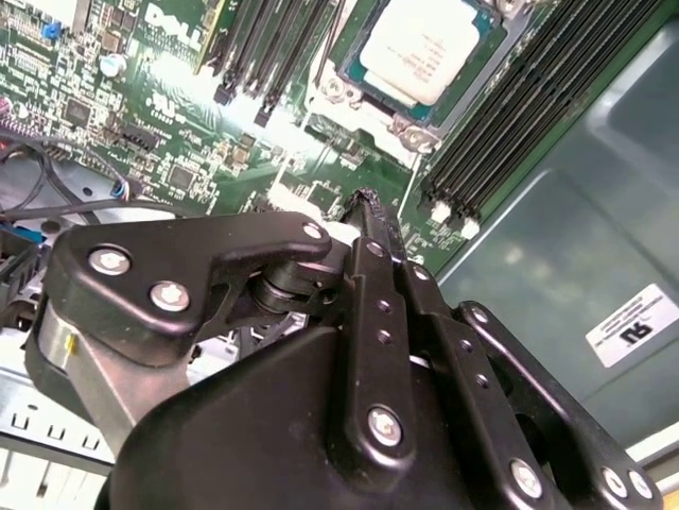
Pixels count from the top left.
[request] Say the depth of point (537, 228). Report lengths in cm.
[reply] About 20.9 centimeters
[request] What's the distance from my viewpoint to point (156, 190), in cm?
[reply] About 24.1 centimeters
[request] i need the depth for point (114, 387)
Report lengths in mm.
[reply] About 66 millimeters
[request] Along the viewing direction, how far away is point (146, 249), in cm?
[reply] About 8.0 centimeters
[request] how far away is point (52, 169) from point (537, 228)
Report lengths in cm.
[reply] About 26.4 centimeters
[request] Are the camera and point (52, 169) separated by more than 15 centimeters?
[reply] Yes
